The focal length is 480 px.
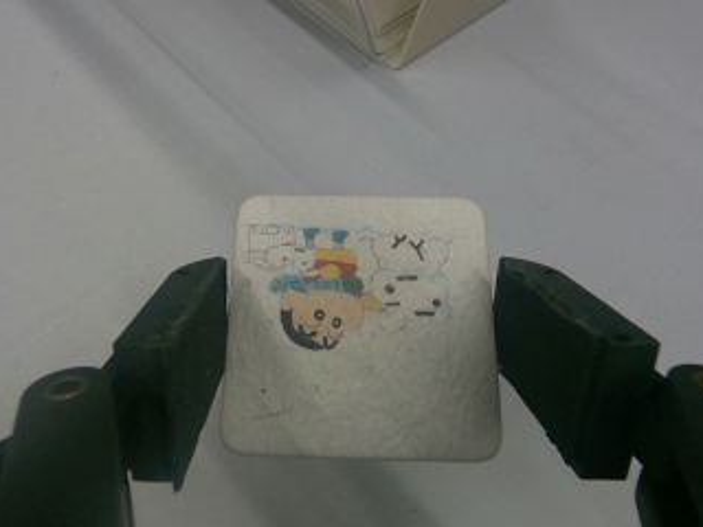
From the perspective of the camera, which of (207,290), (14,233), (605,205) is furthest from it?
(605,205)

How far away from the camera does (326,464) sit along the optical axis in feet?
0.480

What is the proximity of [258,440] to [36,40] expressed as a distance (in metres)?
0.230

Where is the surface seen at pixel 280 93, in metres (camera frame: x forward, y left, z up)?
(0.215, 0.033, 0.077)

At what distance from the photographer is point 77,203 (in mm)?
176

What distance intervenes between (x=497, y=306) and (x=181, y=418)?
0.196 ft

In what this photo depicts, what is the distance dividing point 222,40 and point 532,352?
21.2cm

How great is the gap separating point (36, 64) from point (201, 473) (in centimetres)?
19.4

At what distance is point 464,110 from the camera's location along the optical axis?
0.731 ft

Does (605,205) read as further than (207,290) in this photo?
Yes

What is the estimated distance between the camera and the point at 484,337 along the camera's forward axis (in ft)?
0.294

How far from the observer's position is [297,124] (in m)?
0.208

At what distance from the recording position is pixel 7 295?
15.6 centimetres

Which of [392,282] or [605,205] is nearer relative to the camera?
[392,282]

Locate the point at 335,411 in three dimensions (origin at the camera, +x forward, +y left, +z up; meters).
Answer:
(0.084, 0.003, -0.026)

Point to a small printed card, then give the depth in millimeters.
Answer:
(361, 330), 88 millimeters

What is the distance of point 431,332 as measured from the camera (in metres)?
0.089

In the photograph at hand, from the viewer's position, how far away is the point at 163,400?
64 mm
